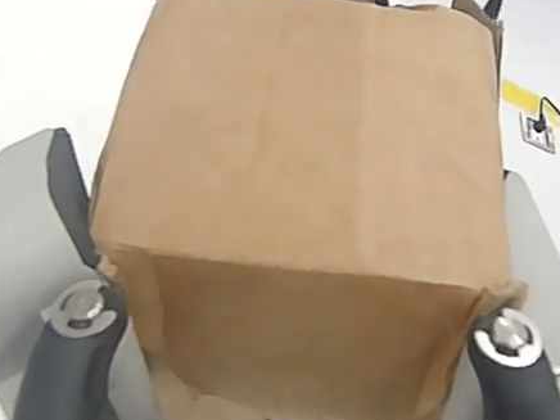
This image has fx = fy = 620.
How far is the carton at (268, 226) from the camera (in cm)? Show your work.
Physical size ≈ 6.8 cm
Endpoints: (91, 208), (508, 252)
Size in pixels = √((508 − 91)² + (252 − 208)²) = 419 px
Distance from the camera = focal length × physical size / size in pixels = 620 × 6.8 / 419 = 10.1 cm
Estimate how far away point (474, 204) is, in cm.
10.6
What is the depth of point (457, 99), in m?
0.12
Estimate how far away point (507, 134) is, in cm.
181.0
